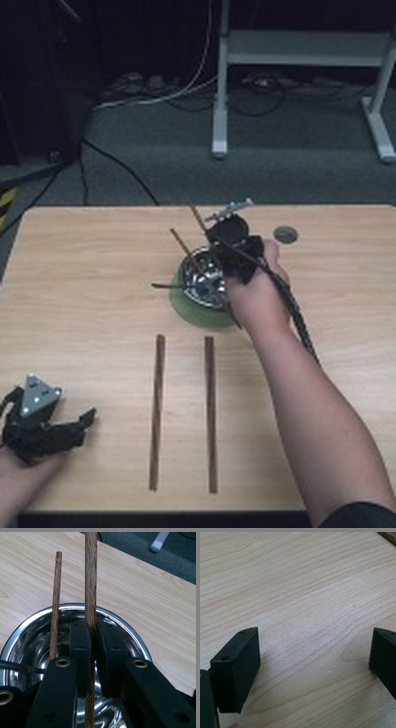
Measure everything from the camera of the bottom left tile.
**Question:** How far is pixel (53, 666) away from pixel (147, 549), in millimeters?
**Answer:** 1419 mm

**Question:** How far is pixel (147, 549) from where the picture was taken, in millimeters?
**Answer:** 1309 mm

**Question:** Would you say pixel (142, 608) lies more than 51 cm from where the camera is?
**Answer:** no

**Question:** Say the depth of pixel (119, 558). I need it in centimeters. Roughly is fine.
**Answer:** 30 cm

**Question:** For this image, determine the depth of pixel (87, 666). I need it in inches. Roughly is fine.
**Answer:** 3 in

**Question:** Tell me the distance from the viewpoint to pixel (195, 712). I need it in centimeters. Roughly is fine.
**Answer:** 5 cm

